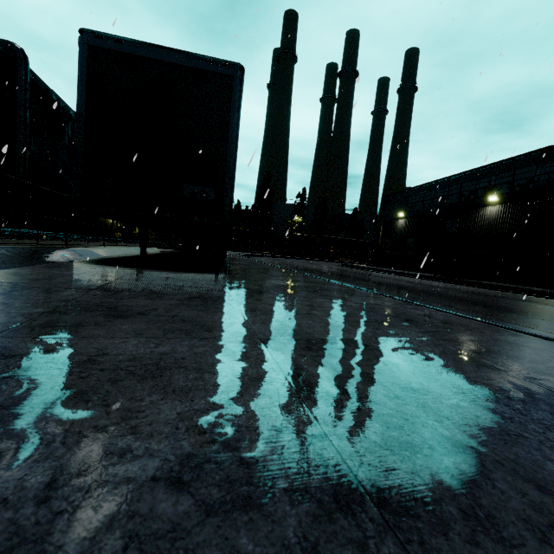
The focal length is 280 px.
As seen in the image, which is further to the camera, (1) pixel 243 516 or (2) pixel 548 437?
(2) pixel 548 437

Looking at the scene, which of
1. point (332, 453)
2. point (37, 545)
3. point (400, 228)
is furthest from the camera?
point (400, 228)

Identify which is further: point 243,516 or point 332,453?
point 332,453

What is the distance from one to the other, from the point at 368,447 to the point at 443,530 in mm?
236

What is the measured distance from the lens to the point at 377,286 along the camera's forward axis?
8.98 meters

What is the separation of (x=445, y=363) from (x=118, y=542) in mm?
1591

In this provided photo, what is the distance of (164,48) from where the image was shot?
15.3ft

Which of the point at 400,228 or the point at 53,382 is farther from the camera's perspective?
the point at 400,228

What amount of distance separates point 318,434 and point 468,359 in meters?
1.29

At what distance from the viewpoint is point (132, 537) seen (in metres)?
0.47

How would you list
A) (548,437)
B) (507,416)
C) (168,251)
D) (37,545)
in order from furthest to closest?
1. (168,251)
2. (507,416)
3. (548,437)
4. (37,545)

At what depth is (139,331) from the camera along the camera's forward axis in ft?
5.03

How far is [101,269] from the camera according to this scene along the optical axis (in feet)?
13.6

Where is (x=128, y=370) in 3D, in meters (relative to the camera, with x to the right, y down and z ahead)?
(-0.58, 0.36, 1.08)

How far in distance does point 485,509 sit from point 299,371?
715mm

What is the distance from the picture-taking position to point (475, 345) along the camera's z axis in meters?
1.94

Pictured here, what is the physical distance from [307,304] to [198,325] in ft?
4.72

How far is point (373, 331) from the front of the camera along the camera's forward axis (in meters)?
2.07

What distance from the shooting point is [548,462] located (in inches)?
30.6

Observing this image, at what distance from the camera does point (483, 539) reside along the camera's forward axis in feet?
1.75

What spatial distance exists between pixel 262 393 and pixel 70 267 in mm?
4205

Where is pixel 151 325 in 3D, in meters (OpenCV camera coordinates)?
(-0.75, 0.29, 1.66)

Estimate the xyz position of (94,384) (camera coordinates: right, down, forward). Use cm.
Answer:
(-62, 37, 95)
